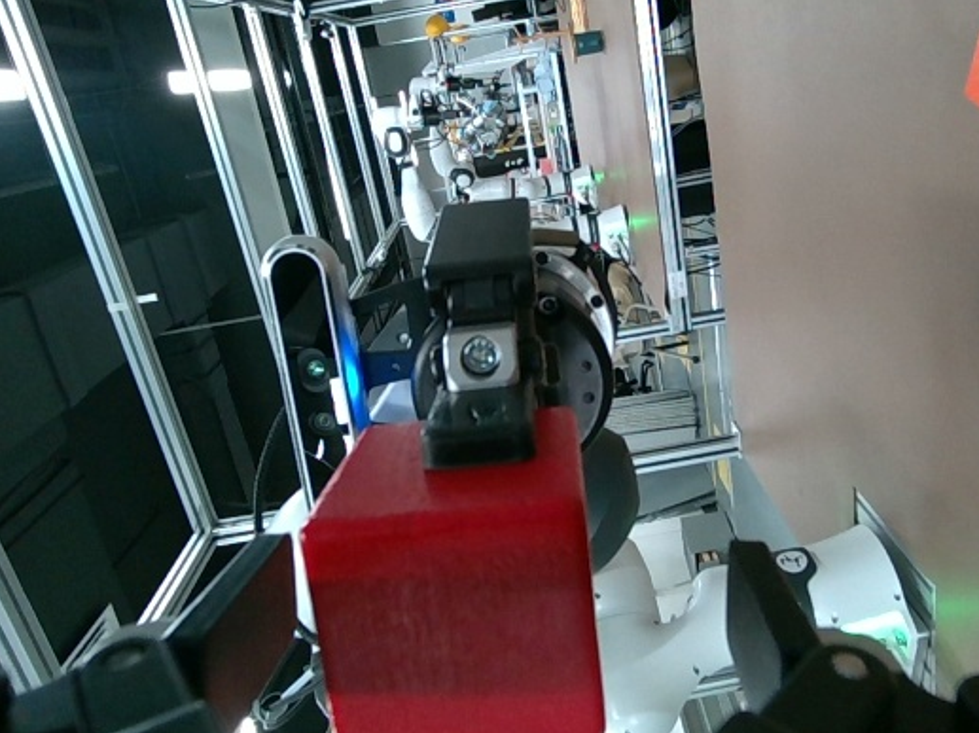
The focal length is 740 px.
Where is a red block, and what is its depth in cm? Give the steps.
Position in the image: (449, 576)
Edges: (313, 597), (589, 572)
Size in pixels = √((589 − 313)² + (597 − 572)²) = 277 px
True size ≈ 5.2 cm
Distance = focal length × true size / size in pixels = 740 × 5.2 / 277 = 13.9 cm
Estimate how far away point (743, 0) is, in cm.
108.2
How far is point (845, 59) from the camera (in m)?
0.789
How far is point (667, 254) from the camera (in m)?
2.078
